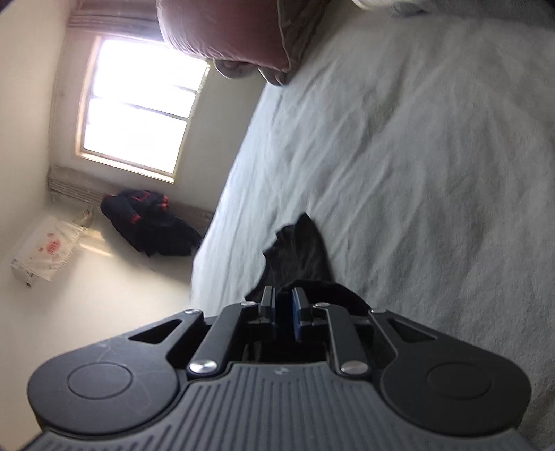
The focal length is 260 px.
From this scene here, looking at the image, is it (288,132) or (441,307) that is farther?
(288,132)

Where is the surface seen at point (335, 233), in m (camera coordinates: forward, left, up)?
(0.240, -0.053, -0.004)

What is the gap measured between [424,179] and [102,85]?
3063mm

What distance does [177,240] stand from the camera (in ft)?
8.233

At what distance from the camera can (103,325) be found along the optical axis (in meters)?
1.643

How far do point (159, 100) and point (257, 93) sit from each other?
40.23 inches

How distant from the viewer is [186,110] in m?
2.314

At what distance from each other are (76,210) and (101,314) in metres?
1.317

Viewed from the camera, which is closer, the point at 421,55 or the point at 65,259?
the point at 421,55

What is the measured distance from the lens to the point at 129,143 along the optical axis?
2.395 metres

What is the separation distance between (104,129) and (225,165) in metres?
1.508

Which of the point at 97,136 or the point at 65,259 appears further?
the point at 97,136

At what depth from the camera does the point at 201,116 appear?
7.424ft

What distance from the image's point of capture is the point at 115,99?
6.800 feet

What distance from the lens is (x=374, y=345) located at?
7.4 centimetres

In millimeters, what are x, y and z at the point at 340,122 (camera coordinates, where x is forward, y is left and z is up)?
(291, -75, 131)

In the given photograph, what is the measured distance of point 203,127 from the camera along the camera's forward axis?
233.0 cm
